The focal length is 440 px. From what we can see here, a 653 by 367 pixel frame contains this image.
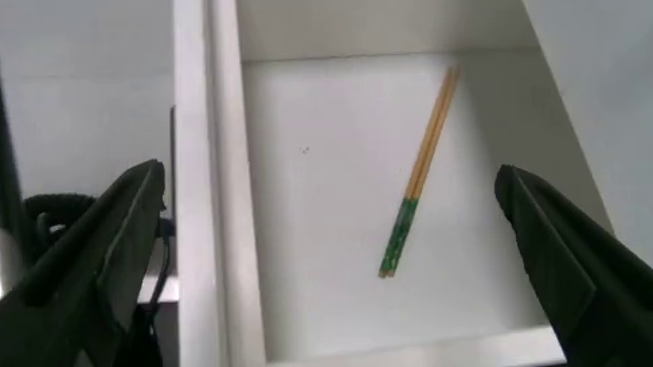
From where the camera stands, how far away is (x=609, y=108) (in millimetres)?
219

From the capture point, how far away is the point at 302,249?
0.393m

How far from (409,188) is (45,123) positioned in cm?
71.6

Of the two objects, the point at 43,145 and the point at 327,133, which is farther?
the point at 43,145

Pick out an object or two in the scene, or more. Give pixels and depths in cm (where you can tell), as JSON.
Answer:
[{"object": "drawer", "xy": [225, 215]}, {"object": "chopsticks", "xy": [418, 176], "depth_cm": 43.1}]

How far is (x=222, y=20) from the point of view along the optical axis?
29.7 cm

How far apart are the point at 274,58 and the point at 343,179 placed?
14.3 centimetres

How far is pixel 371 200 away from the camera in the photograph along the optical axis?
0.422 metres

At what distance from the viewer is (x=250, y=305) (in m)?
0.227

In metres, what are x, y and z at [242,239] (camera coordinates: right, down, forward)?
(-0.047, 0.031, 0.239)

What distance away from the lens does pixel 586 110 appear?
9.17 inches

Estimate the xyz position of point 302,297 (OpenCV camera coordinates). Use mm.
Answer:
(-21, 99, 377)

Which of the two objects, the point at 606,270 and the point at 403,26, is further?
the point at 403,26

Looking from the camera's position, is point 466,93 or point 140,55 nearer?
point 466,93

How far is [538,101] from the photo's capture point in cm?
48.5

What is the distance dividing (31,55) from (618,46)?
0.982m

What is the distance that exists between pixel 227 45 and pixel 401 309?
0.845 feet

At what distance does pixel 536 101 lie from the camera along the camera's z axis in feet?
1.591
